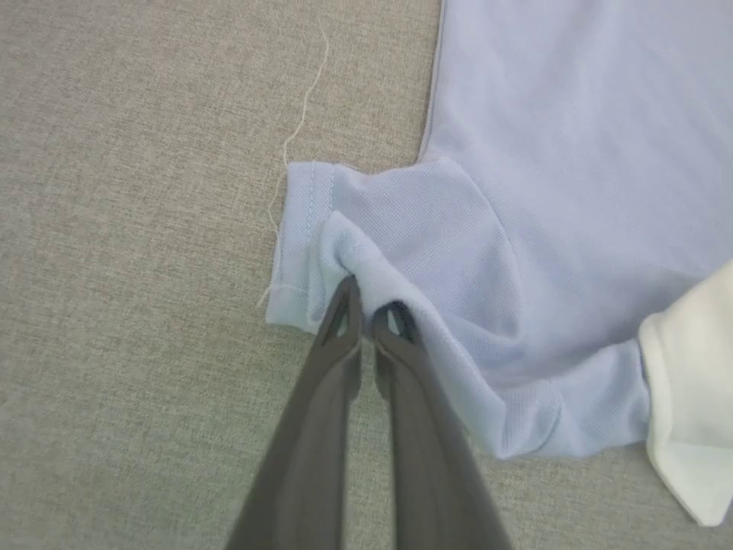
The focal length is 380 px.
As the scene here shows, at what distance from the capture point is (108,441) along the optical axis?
0.406ft

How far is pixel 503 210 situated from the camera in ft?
0.523

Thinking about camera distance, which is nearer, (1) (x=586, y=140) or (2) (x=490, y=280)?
(2) (x=490, y=280)

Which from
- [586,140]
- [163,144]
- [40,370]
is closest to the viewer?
[40,370]

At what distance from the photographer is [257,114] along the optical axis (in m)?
0.157

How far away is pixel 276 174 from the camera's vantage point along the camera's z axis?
15.0 centimetres

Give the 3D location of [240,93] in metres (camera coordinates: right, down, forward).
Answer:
(-0.056, -0.081, 0.158)

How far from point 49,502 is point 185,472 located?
0.047 metres

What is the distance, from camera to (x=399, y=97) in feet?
0.568

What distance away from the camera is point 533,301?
15.5 centimetres

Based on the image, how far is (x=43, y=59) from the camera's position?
0.492 ft

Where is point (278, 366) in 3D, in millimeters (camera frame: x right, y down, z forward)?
(-32, 33, 134)

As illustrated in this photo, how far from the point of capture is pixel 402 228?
14.8 centimetres

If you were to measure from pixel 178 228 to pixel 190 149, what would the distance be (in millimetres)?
35

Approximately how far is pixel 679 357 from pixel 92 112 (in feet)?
0.814

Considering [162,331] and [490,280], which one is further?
[490,280]

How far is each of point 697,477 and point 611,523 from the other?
4.1 cm

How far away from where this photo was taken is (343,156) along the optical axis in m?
0.159

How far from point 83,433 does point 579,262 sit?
0.663 feet

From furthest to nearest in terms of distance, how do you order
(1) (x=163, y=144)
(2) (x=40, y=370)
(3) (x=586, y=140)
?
(3) (x=586, y=140), (1) (x=163, y=144), (2) (x=40, y=370)

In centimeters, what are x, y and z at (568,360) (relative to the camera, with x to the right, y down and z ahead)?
(8.1, 3.4, 15.2)

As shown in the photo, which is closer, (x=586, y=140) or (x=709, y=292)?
(x=709, y=292)

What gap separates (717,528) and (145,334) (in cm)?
24.0
